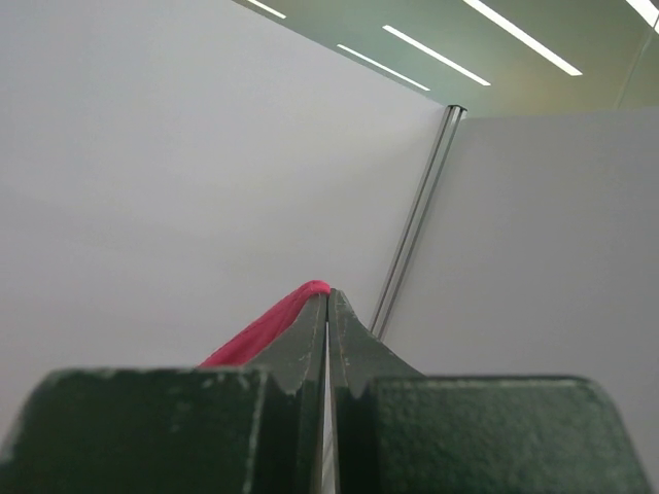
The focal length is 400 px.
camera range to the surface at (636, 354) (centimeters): 48.0
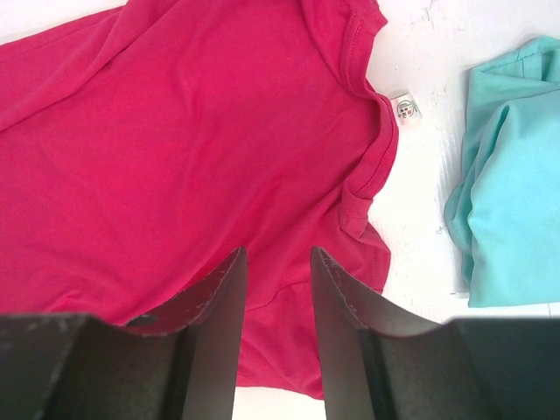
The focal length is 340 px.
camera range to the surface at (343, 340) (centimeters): 7.8
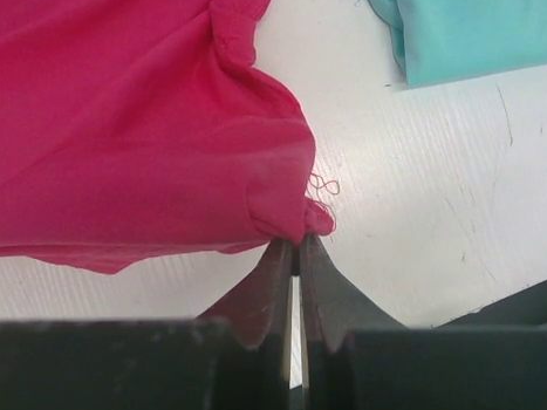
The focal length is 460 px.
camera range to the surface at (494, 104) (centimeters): 33.6
